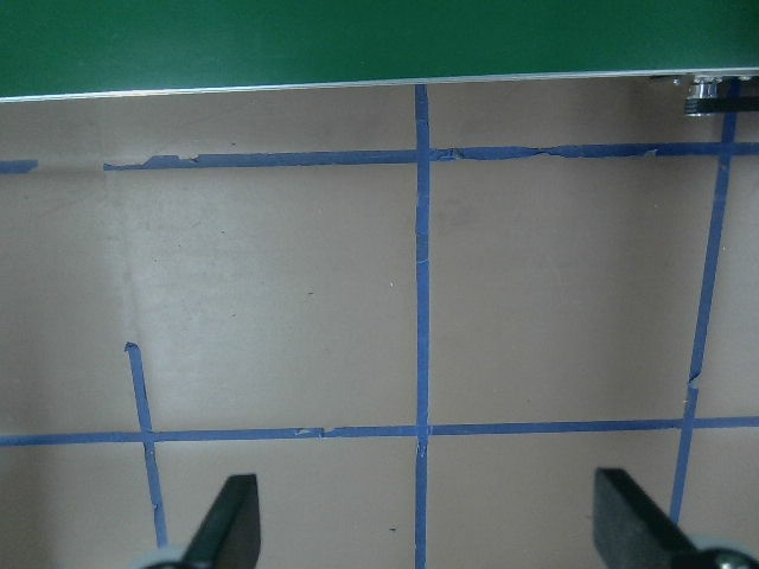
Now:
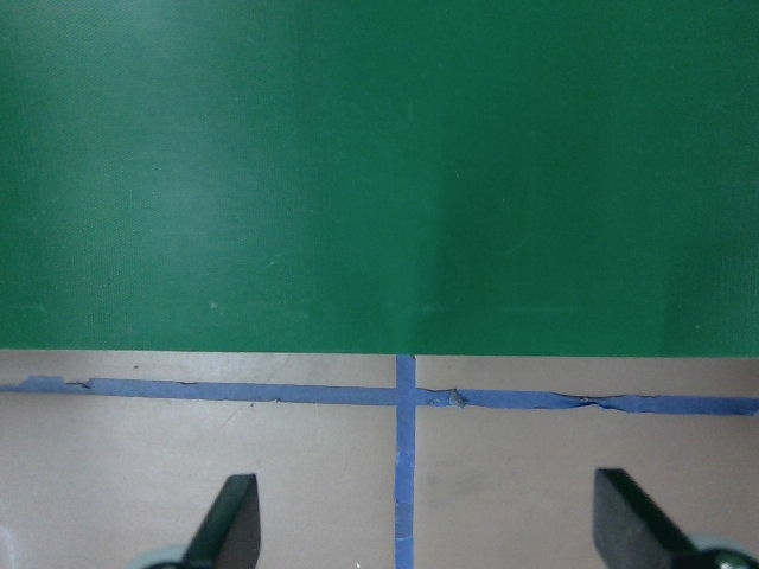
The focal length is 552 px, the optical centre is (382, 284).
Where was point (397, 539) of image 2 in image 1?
[418, 263]
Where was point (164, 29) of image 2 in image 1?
out of view
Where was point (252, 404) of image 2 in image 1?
[317, 167]
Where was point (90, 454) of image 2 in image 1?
[198, 214]
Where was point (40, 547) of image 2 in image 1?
[156, 293]
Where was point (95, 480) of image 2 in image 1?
[201, 235]
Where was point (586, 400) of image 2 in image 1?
[539, 150]
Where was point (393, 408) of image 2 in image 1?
[415, 164]
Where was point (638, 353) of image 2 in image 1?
[570, 69]
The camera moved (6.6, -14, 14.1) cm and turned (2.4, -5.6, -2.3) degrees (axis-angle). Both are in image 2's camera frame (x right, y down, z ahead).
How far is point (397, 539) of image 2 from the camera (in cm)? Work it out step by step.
Match in image 1: (418, 263)
Lens distortion: small
Corrected for the turn = (418, 263) rotated by (-2.4, 5.6, 2.3) degrees = (473, 289)
Shift in y = 289 - 539 = -250 px
Pixels from centre = 289 - 284 = 5 px
Depth = (focal length · move down - pixels from centre · move ahead) / shift = (552 · (-14) - 5 · 14.1) / (-250) = (-7728 - 70.5) / (-250) = -7798.5 / (-250) = 31.2 cm
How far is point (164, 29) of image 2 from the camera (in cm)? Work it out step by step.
Match in image 1: out of view, so can't triangulate
Depth ≈ 19.2 cm
